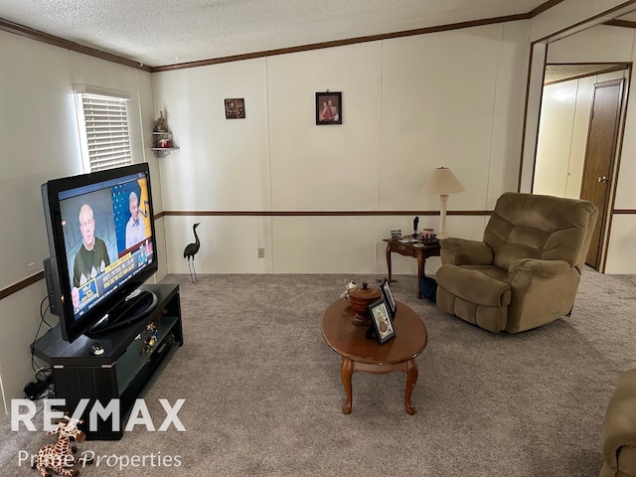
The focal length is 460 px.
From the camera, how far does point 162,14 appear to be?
2754 millimetres

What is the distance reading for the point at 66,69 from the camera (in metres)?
3.15

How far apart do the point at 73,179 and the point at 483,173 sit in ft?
12.5

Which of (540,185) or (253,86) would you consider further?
(540,185)

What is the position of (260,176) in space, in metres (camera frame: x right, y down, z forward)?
(-0.60, -0.65, 4.79)

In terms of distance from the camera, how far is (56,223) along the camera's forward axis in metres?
2.13

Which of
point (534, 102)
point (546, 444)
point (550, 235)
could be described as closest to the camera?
point (546, 444)

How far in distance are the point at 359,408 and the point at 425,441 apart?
413mm

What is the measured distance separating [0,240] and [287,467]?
76.9 inches

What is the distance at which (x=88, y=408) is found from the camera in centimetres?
234

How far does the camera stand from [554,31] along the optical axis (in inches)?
154

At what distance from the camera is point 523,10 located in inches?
163

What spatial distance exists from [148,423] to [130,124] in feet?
8.99

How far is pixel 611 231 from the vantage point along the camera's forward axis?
4781 mm

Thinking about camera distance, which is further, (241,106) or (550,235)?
(241,106)

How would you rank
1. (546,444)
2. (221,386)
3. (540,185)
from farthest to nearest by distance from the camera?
(540,185) > (221,386) > (546,444)

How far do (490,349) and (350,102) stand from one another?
268 centimetres

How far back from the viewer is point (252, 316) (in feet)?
12.7

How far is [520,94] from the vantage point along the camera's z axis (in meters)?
4.50

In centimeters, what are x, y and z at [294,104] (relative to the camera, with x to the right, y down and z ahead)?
(-24, -135, 462)

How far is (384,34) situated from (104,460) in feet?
13.4

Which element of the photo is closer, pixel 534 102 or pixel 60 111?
pixel 60 111

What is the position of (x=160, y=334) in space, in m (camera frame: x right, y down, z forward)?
(-1.04, 0.63, 3.03)
